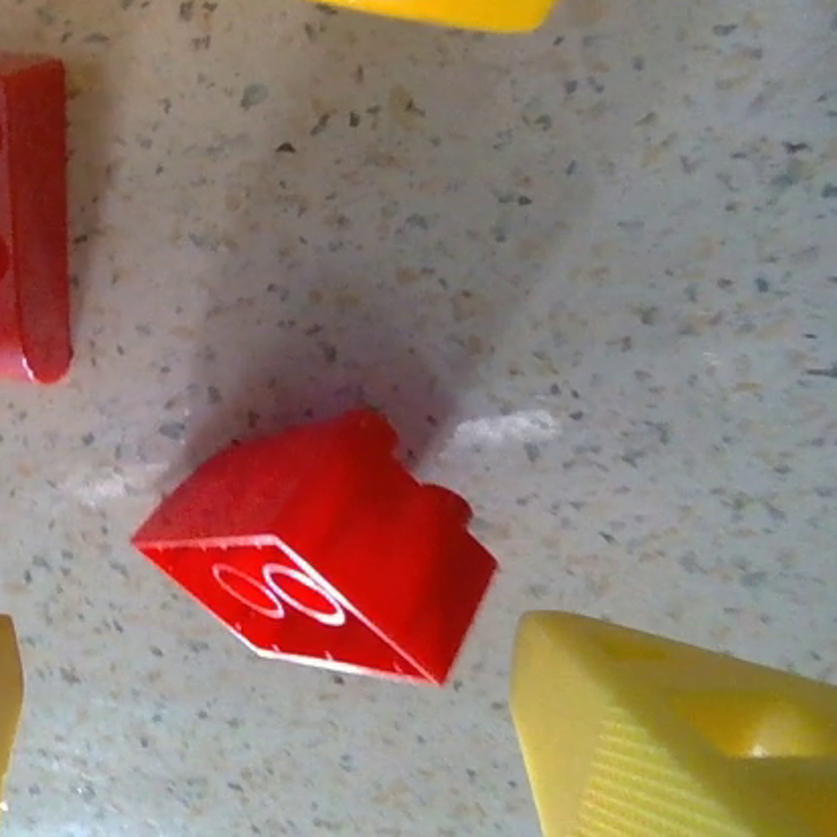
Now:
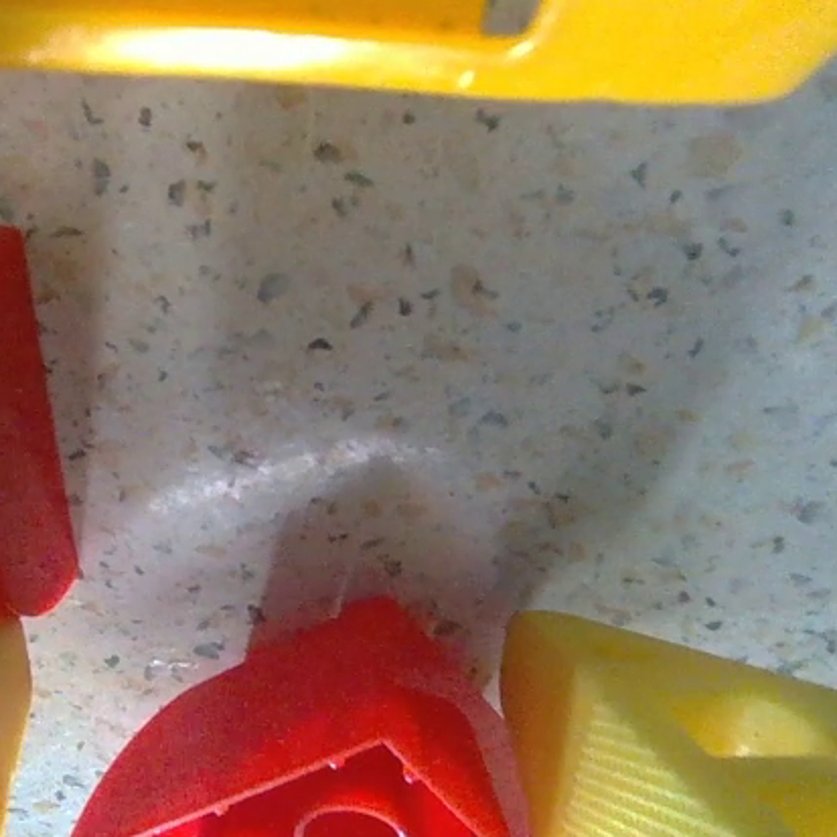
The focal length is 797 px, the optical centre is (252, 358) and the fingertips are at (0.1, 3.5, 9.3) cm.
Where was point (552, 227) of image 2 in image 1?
[468, 59]
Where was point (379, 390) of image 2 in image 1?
[330, 190]
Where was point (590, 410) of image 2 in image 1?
[489, 216]
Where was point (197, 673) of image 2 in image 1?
[161, 454]
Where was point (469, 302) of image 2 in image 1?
[402, 118]
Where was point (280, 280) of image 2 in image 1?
[260, 90]
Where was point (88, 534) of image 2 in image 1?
[83, 313]
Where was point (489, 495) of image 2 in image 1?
[409, 289]
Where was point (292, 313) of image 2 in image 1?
[267, 119]
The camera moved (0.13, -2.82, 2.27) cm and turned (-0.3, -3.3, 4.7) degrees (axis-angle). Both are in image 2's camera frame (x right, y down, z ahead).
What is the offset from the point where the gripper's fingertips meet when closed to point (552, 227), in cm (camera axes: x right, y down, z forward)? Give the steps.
Same point in image 1: (468, 59)
Lens distortion: small
Without the rotation = (468, 59) rotated by (0.3, 3.3, -4.7) degrees = (492, 30)
Disparity in y = 30 − 227 = -197 px
Pixels from centre = 30 − 358 = -328 px
Depth = (focal length × move down − pixels from centre × move ahead) ÷ disparity = (797 × (-2.82) − (-328) × 2.27) ÷ (-197) = (-2247.54 − (-744.56)) ÷ (-197) = -1502.98 ÷ (-197) = 7.6 cm
Right of the camera = (x − centre x) × depth ÷ focal length = (552 − 252) × 7.6 ÷ 797 = 2.9 cm
Down from the camera = (y − centre y) × depth ÷ focal length = (227 − 358) × 7.6 ÷ 797 = -1.2 cm
From the fingertips = (right, down, depth) − fingertips = (2.9, -1.2, 7.6) − (0.1, 3.5, 9.3) = (2.8, -4.7, -1.7) cm
Between the fingers? no
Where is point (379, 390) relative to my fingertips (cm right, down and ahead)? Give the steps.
Same point in image 1: (330, 190)
Lens distortion: small
Without the rotation = (330, 190) rotated by (0.3, 3.3, -4.7) degrees = (362, 177)
Disparity in y = 177 − 390 = -213 px
Pixels from centre = 177 − 358 = -181 px
Depth = (focal length × move down − pixels from centre × move ahead) ÷ disparity = (797 × (-2.82) − (-181) × 2.27) ÷ (-213) = (-2247.54 − (-410.87)) ÷ (-213) = -1836.67 ÷ (-213) = 8.6 cm
Right of the camera = (x − centre x) × depth ÷ focal length = (379 − 252) × 8.6 ÷ 797 = 1.4 cm
Down from the camera = (y − centre y) × depth ÷ focal length = (390 − 358) × 8.6 ÷ 797 = 0.3 cm
From the fingertips = (right, down, depth) − fingertips = (1.4, 0.3, 8.6) − (0.1, 3.5, 9.3) = (1.3, -3.2, -0.7) cm
Between the fingers? no
